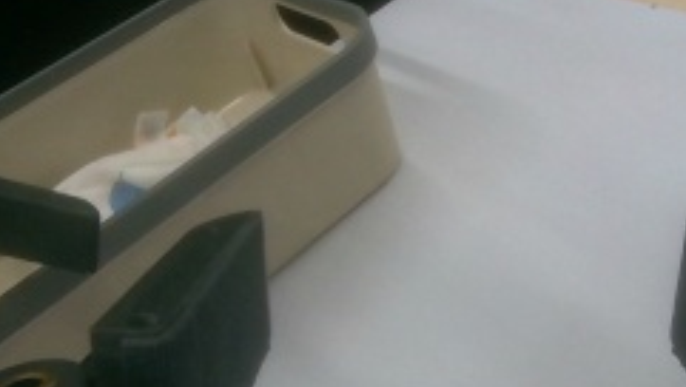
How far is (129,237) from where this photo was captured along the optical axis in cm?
26.9

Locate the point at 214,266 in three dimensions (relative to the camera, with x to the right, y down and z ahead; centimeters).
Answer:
(-1.3, 0.7, 6.4)

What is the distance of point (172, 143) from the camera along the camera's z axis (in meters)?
0.42

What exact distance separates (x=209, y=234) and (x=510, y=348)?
21.0 centimetres

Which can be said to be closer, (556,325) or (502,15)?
(556,325)

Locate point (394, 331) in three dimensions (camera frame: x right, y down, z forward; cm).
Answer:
(2.4, 6.4, 28.3)

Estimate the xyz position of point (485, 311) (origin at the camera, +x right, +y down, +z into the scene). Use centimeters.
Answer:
(6.4, 5.3, 27.2)

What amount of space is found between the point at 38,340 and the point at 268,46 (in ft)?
0.83

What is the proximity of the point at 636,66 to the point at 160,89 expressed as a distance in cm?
31.4

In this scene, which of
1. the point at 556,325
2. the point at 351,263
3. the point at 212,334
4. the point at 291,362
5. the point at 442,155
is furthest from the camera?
the point at 442,155

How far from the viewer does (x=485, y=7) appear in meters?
0.46

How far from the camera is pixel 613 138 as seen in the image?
1.048ft

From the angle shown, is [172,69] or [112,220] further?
[172,69]

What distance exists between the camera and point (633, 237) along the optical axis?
0.27m

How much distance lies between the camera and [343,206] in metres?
0.34

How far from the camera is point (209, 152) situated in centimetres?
27.6

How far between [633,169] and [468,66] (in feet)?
0.48

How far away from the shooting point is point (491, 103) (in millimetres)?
375

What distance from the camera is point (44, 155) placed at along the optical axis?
1.382ft

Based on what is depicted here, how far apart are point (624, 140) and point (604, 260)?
0.08m

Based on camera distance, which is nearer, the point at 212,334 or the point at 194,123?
the point at 212,334

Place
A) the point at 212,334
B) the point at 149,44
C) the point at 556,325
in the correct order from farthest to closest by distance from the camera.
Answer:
the point at 149,44 > the point at 556,325 > the point at 212,334

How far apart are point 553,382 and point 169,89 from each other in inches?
12.99
